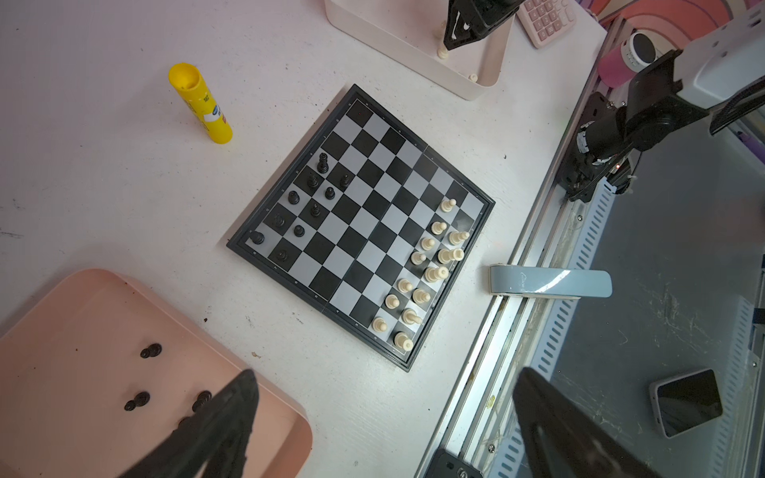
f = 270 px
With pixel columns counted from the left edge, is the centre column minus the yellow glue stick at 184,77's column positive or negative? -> positive
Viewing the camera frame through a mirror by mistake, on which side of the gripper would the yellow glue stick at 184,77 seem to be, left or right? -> right
